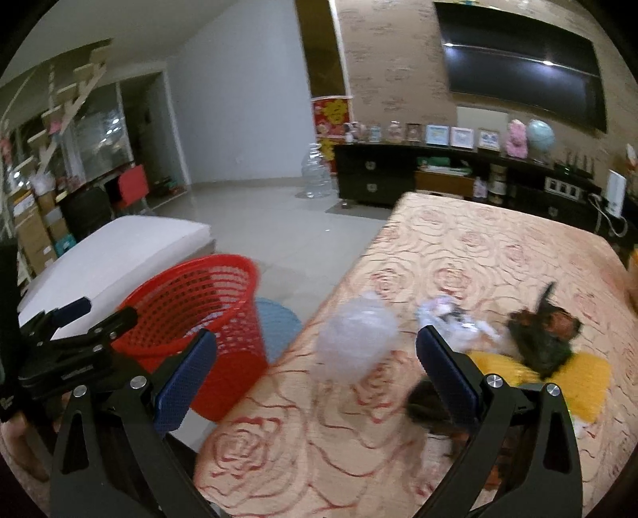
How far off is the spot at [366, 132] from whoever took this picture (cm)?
138.8 cm

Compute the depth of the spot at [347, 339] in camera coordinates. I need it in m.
0.205 m

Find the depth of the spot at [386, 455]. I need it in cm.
14.8 cm

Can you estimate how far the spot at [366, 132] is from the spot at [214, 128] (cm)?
202.0 cm

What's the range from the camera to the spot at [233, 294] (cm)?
35.8 cm

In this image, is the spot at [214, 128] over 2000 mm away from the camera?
yes

